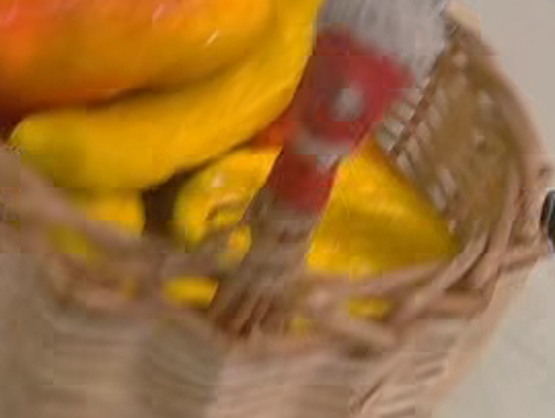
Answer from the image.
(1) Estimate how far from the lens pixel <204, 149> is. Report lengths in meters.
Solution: 0.235
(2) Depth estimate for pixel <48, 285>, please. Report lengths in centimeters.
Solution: 15.4
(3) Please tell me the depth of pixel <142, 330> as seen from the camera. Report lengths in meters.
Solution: 0.157
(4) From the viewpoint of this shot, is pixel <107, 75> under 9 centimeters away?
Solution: no
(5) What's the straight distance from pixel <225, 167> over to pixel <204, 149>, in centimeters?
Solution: 1.1
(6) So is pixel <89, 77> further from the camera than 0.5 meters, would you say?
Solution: no
